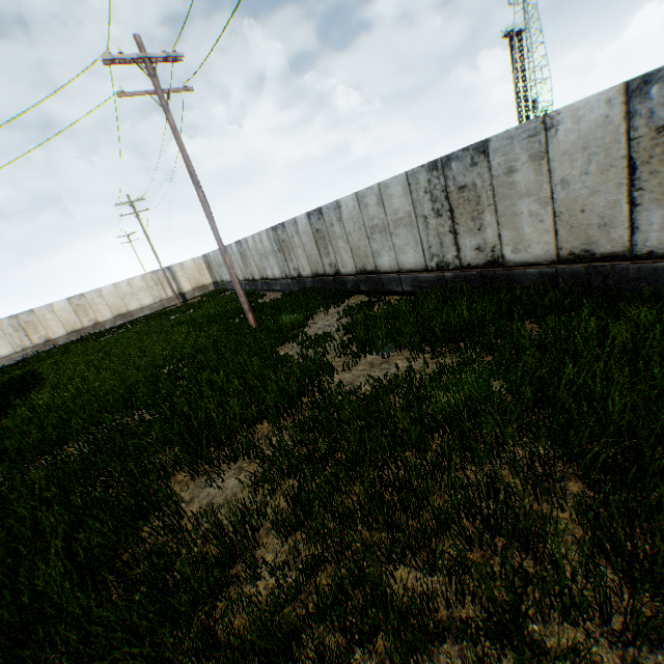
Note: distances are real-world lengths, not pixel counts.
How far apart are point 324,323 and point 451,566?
9.10 meters

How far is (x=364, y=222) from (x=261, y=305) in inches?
316

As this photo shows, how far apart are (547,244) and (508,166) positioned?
189 centimetres

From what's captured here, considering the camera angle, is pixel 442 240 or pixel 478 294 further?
pixel 442 240

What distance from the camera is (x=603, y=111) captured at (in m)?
5.67

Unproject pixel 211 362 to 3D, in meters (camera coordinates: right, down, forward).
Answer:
(-3.56, 0.90, 9.78)

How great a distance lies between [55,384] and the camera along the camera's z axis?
44.8 ft

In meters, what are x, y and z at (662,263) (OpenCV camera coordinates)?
(5.81, -1.21, 5.84)

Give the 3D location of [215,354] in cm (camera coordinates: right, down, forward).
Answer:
(-355, 68, 1009)

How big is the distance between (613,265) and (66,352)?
29484 mm

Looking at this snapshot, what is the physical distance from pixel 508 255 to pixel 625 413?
18.0 ft

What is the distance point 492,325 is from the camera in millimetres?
6770

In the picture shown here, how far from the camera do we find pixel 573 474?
11.3 ft

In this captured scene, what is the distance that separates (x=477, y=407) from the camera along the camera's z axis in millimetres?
4723

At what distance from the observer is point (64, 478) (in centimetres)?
607

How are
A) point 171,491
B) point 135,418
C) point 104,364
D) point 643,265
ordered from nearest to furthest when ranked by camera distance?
point 171,491
point 643,265
point 135,418
point 104,364

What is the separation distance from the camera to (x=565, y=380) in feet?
14.6

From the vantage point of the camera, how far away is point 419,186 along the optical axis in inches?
365

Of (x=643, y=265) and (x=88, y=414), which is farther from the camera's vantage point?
(x=88, y=414)

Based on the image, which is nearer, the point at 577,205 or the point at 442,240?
the point at 577,205

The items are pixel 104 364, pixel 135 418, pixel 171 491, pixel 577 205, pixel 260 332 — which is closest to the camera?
pixel 171 491

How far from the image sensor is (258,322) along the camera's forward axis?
1355 centimetres

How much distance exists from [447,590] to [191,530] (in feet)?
9.96
